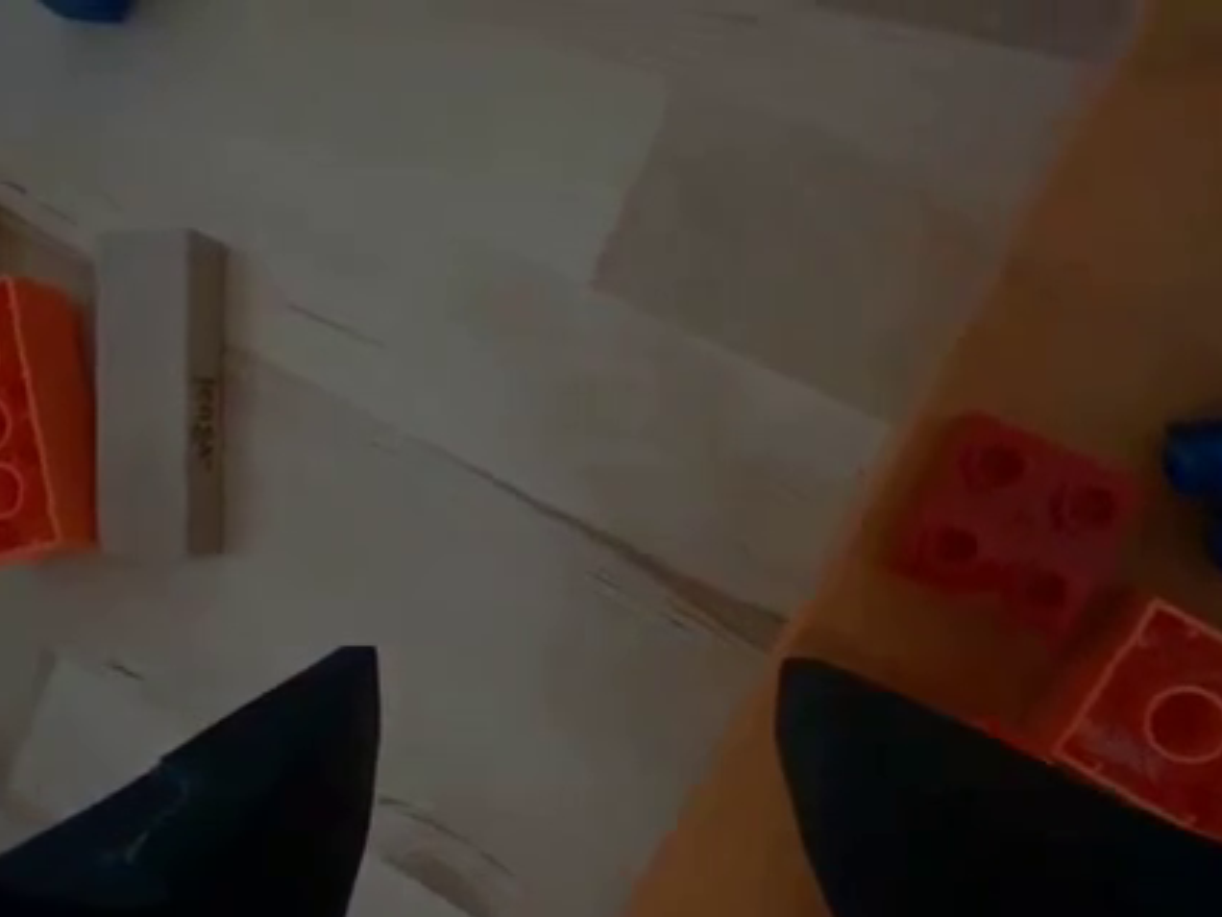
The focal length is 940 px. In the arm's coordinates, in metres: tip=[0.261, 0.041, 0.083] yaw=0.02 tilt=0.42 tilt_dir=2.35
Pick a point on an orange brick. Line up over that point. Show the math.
Orange brick: pixel (4, 419)
Going straight down, the gripper lands at: (681, 584)
Gap right in the image ≈ -0.159 m
Gap up in the image ≈ 0.035 m
Image right, in the arm's axes = (cos(yaw), sin(yaw)) = (cos(0.02), sin(0.02)) = (1.000, 0.020)
Image up, in the arm's axes = (-sin(yaw), cos(yaw)) = (-0.020, 1.000)
Move = gap right × image right + gap up × image up = -0.159 × (1.000, 0.020) + 0.035 × (-0.020, 1.000) = (-0.160, 0.032) m
New position = tip + move = (0.261, 0.041) + (-0.160, 0.032) = (0.101, 0.073) m
Length of the move = √((-0.160)² + 0.032²) = 0.163 m
Already lined up (within 0.02 m)? 0.163 ≥ 0.02, so no
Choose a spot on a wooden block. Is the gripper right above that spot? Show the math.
Wooden block: pixel (162, 390)
Going straight down, the gripper lands at: (681, 584)
Gap right in the image ≈ -0.116 m
Gap up in the image ≈ 0.041 m
Image right, in the arm's axes = (cos(yaw), sin(yaw)) = (cos(0.02), sin(0.02)) = (1.000, 0.020)
Image up, in the arm's axes = (-sin(yaw), cos(yaw)) = (-0.020, 1.000)
Move = gap right × image right + gap up × image up = -0.116 × (1.000, 0.020) + 0.041 × (-0.020, 1.000) = (-0.117, 0.039) m
New position = tip + move = (0.261, 0.041) + (-0.117, 0.039) = (0.144, 0.080) m
Length of the move = √((-0.117)² + 0.039²) = 0.123 m
Lined up (within 0.02 m)? 0.123 ≥ 0.02, so no
